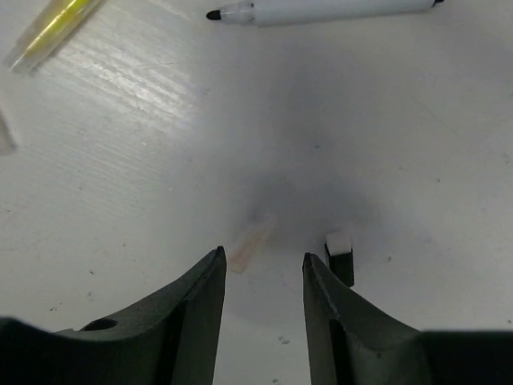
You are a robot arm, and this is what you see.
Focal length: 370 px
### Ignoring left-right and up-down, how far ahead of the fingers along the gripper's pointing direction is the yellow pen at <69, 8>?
about 0.05 m

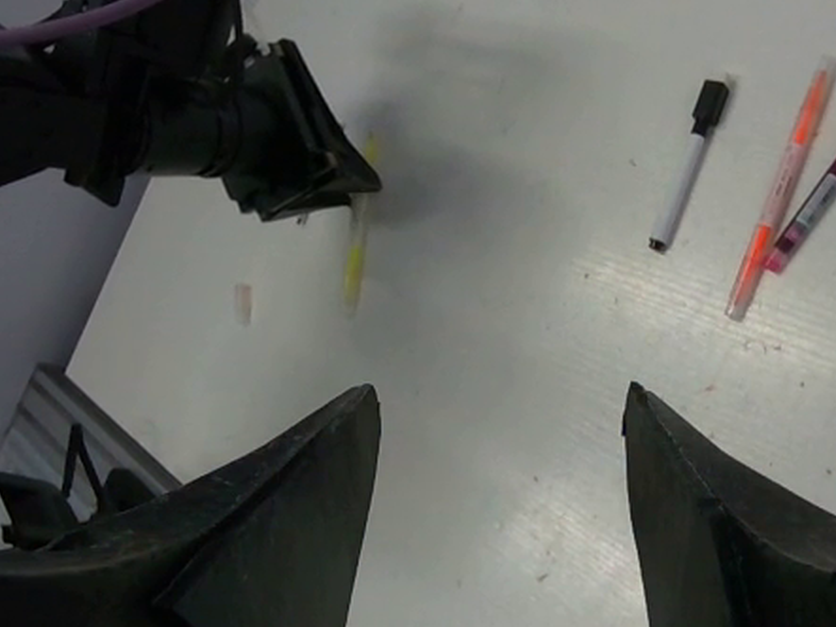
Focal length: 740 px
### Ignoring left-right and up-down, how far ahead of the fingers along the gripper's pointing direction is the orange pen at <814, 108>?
about 0.26 m

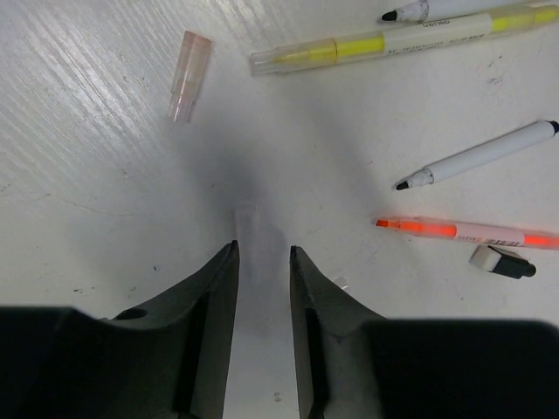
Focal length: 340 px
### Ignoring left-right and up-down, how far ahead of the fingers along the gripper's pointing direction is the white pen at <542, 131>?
about 0.06 m

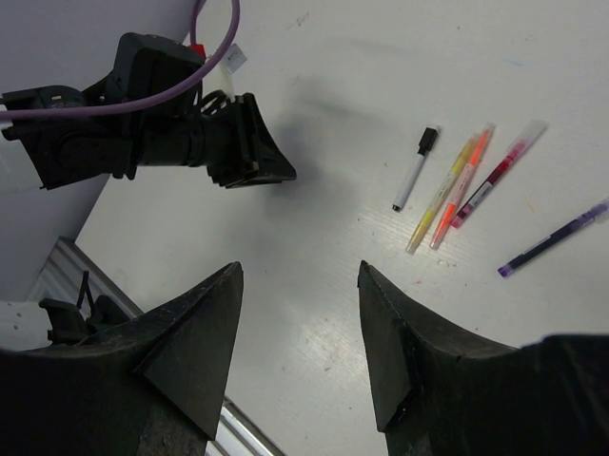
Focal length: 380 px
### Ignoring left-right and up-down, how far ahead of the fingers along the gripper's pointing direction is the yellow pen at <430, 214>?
about 0.20 m

